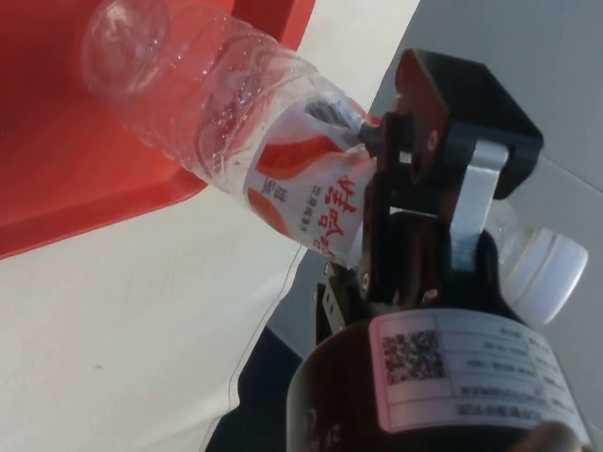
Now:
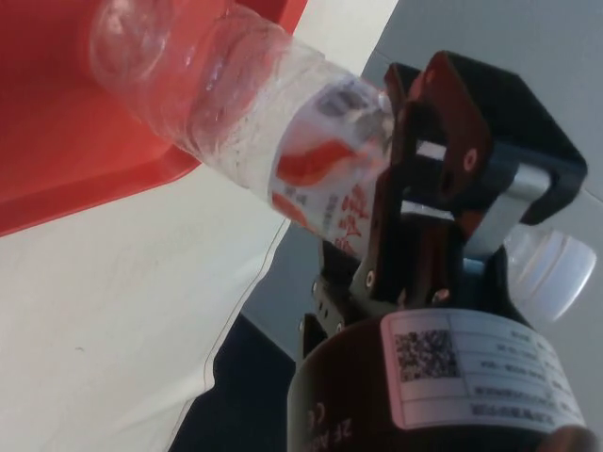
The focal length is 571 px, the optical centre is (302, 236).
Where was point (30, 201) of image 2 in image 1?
[38, 221]
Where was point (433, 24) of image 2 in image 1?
[461, 41]
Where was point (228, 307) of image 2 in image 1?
[250, 325]
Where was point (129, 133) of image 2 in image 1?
[135, 154]
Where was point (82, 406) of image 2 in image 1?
[103, 423]
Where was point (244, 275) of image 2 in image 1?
[265, 293]
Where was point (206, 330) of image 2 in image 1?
[229, 348]
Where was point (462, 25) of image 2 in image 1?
[489, 41]
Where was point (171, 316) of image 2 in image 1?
[191, 334]
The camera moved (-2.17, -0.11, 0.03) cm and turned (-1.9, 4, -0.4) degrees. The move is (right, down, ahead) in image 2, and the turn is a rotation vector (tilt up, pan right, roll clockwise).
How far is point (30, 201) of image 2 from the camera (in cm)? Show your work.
In image 1: (38, 221)
Lens distortion: small
Without the rotation = (38, 221) rotated by (1.9, -4, 0.4) degrees = (-12, 199)
Shift in x = -12 - 30 = -42 px
Pixels from centre = -12 - 302 = -314 px
Depth = (focal length · move right - pixels from centre · move ahead) / shift = (571 · (-2.17) - (-314) · 0.03) / (-42) = (-1239.07 - (-9.42)) / (-42) = -1229.65 / (-42) = 29.3 cm
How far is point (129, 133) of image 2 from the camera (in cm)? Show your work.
In image 1: (135, 154)
Lens distortion: small
Without the rotation = (135, 154) rotated by (1.9, -4, 0.4) degrees = (90, 131)
Shift in x = 90 - 129 = -39 px
Pixels from centre = 90 - 302 = -212 px
Depth = (focal length · move right - pixels from centre · move ahead) / shift = (571 · (-2.17) - (-212) · 0.03) / (-39) = (-1239.07 - (-6.36)) / (-39) = -1232.71 / (-39) = 31.6 cm
